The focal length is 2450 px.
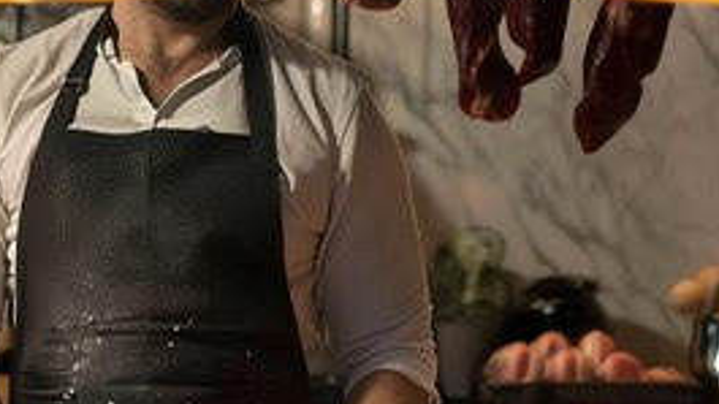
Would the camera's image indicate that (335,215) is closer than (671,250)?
Yes

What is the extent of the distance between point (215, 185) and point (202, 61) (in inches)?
8.9

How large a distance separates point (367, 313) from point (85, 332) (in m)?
0.46

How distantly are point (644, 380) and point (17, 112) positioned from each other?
2141 mm

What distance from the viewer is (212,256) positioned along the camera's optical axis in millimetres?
3910

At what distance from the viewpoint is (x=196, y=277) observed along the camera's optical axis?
12.8 feet

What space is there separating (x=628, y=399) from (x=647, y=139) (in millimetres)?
940

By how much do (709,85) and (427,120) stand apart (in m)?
0.73

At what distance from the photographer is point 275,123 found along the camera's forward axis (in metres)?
3.99

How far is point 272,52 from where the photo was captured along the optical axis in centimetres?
406

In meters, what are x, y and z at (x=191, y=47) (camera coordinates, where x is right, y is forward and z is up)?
(-0.27, 4.01, 0.25)

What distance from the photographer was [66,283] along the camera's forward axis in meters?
3.90

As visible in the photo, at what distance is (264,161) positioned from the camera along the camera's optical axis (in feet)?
13.0

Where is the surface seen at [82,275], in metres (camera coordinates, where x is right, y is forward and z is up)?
(-0.44, 3.90, -0.12)

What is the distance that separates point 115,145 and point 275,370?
0.44m

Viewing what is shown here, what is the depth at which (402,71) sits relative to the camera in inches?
246

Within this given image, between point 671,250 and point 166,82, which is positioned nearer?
point 166,82

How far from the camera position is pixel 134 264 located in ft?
12.8

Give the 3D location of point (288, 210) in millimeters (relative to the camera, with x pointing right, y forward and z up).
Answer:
(-114, 3956, -13)

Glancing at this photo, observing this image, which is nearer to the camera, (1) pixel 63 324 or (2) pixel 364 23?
(1) pixel 63 324

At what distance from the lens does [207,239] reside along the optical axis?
12.8ft
